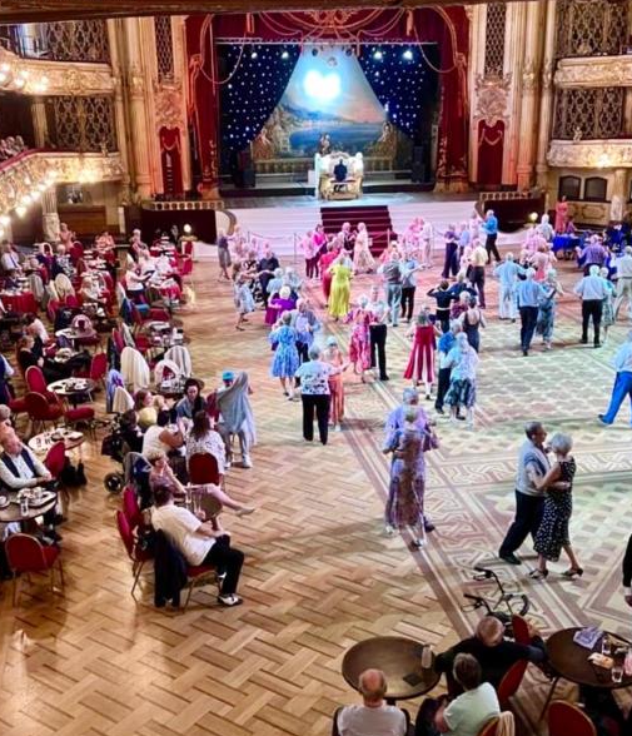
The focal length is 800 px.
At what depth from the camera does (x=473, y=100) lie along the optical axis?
23.7 metres

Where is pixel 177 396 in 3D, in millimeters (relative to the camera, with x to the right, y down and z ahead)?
(-1633, 329, 9513)

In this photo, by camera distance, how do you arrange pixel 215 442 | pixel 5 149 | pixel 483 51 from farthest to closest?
pixel 483 51, pixel 5 149, pixel 215 442

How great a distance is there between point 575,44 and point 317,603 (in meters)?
21.1

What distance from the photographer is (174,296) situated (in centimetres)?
1570

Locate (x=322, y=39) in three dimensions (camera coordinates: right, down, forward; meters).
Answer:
(0.18, -9.18, 22.29)

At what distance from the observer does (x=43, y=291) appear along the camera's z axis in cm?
1460

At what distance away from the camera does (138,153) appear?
74.5 feet

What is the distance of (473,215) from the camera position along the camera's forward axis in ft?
74.7

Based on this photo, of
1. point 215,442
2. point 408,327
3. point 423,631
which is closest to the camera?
point 423,631

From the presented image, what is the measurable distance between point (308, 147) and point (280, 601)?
72.6 ft

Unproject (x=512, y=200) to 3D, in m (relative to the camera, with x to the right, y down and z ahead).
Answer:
(5.80, -4.94, 23.54)

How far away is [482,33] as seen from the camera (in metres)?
23.1

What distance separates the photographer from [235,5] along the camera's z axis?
426 centimetres

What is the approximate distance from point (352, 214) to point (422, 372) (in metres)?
11.7

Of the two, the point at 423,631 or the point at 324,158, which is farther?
the point at 324,158

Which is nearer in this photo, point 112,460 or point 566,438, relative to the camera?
point 566,438

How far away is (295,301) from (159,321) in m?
2.33

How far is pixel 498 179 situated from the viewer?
24.3 m

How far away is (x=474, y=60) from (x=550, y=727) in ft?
72.5

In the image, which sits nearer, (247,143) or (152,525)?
(152,525)

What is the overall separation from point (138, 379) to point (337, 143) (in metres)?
18.1

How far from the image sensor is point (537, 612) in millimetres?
6112
